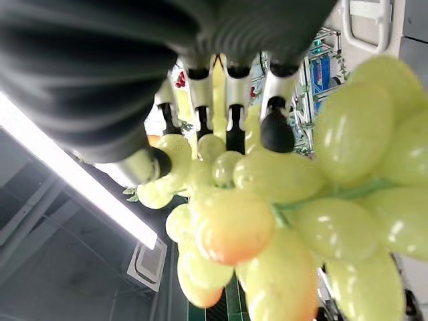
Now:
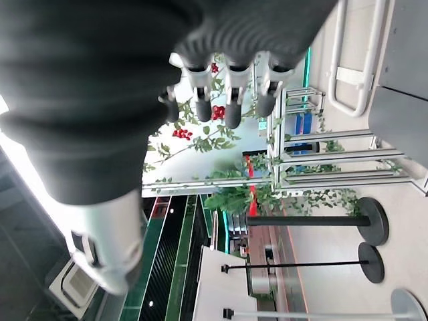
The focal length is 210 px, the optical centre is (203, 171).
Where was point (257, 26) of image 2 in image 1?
on the gripper
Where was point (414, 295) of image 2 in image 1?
out of view
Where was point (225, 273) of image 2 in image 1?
hidden
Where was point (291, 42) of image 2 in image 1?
on the gripper
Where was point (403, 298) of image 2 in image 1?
out of view
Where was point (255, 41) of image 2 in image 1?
on the gripper
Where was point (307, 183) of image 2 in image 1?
hidden
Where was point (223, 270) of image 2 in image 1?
hidden
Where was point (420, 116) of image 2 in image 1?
out of view
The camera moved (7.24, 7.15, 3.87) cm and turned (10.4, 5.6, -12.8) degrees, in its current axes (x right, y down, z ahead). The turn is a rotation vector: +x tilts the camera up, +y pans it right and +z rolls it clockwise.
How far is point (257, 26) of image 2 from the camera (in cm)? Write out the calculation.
Same point in image 1: it moves with the camera, so can't triangulate
Estimated depth: about 7.7 cm
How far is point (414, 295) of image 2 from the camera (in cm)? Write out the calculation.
Same point in image 1: out of view, so can't triangulate
Estimated depth: about 90.0 cm
